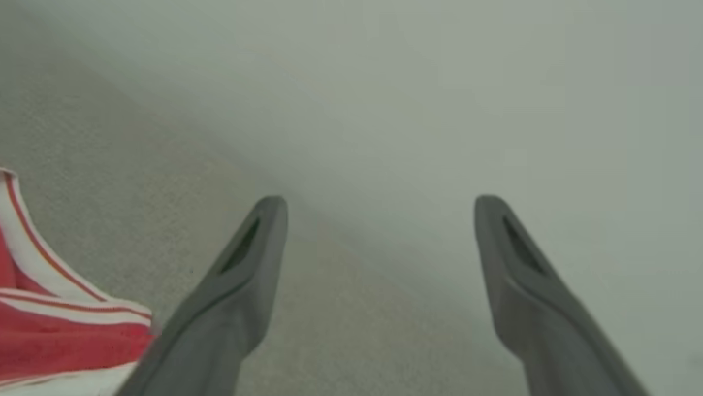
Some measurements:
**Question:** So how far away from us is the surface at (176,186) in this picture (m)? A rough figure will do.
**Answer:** 0.39m from the camera.

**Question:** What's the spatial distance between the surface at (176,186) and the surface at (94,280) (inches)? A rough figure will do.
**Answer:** Close to 4in.

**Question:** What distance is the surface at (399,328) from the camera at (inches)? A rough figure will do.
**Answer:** It's 15in away.

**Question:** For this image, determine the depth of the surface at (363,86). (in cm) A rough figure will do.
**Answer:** It's roughly 54cm from the lens.

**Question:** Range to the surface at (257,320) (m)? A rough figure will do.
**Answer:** It's roughly 0.09m from the lens.

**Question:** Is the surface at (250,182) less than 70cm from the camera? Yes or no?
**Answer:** yes

